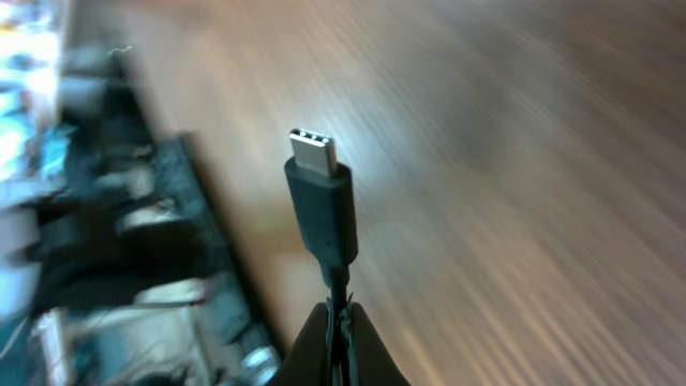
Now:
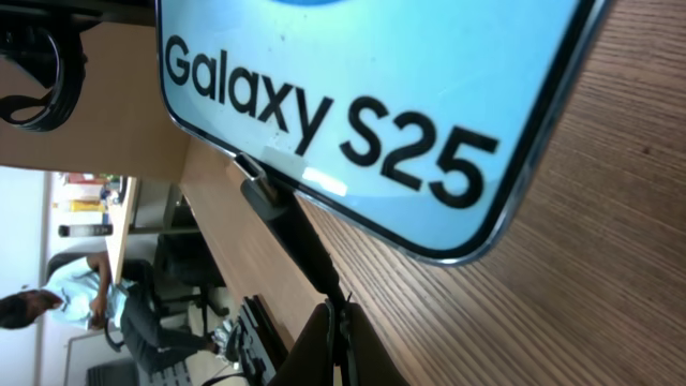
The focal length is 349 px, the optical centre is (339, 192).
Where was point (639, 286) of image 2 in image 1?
[566, 120]
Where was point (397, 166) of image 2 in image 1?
moved
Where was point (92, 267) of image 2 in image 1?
[20, 108]
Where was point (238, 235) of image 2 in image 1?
[175, 68]
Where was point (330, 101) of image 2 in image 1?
out of view
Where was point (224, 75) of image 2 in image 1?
out of view
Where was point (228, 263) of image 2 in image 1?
[164, 100]
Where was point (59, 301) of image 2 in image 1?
out of view
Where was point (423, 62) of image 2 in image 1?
out of view
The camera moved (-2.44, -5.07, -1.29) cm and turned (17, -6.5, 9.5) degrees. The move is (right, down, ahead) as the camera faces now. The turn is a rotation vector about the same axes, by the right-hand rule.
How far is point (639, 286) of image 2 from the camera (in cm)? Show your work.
Same point in image 1: (566, 120)
Lens distortion: small
Corrected for the turn = (566, 120) rotated by (-17, 6.5, -9.5) degrees = (610, 181)
Parallax in y = 181 - 286 = -105 px
Pixels from centre = 181 - 192 = -11 px
Depth = (focal length * move down - pixels from centre * move ahead) / parallax = (349 * (-5.07) - (-11) * (-1.29)) / (-105) = (-1769.43 - 14.19) / (-105) = -1783.62 / (-105) = 17.0 cm
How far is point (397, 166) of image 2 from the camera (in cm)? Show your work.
Same point in image 1: it moved, so can't triangulate
Depth ~ 4.1 cm
